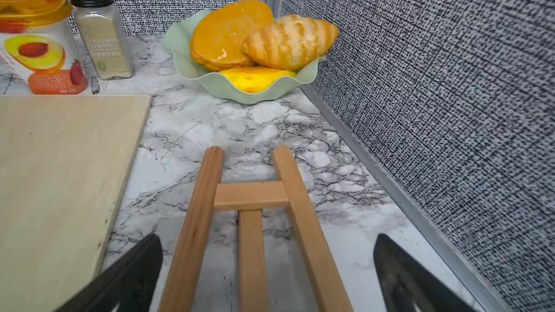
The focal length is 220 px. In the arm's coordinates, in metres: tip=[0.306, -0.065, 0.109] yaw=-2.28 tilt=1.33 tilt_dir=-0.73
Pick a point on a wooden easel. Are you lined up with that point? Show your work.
Wooden easel: at (247, 197)
Going straight down, the gripper lands at: (256, 304)
Gap right in the image ≈ -0.013 m
Gap up in the image ≈ 0.067 m
Image right, in the arm's axes = (cos(yaw), sin(yaw)) = (cos(-2.28), sin(-2.28)) = (-0.651, -0.759)
Image up, in the arm's axes = (-sin(yaw), cos(yaw)) = (0.759, -0.651)
Move = gap right * image right + gap up * image up = -0.013 * (-0.651, -0.759) + 0.067 * (0.759, -0.651) = (0.059, -0.034) m
Target = tip + move = (0.306, -0.065) + (0.059, -0.034) = (0.365, -0.099) m
Length of the move = sqrt(0.059^2 + (-0.034)^2) = 0.068 m
Lined up (within 0.02 m)? 0.068 >= 0.02, so no
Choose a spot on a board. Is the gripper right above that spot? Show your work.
Board: at (49, 149)
Going straight down, the gripper lands at: (256, 304)
Gap right in the image ≈ -0.222 m
Gap up in the image ≈ 0.115 m
Image right, in the arm's axes = (cos(yaw), sin(yaw)) = (cos(-2.28), sin(-2.28)) = (-0.651, -0.759)
Image up, in the arm's axes = (-sin(yaw), cos(yaw)) = (0.759, -0.651)
Move = gap right * image right + gap up * image up = -0.222 * (-0.651, -0.759) + 0.115 * (0.759, -0.651) = (0.232, 0.094) m
Target = tip + move = (0.306, -0.065) + (0.232, 0.094) = (0.538, 0.029) m
Length of the move = sqrt(0.232^2 + 0.094^2) = 0.250 m
Lined up (within 0.02 m)? 0.250 >= 0.02, so no
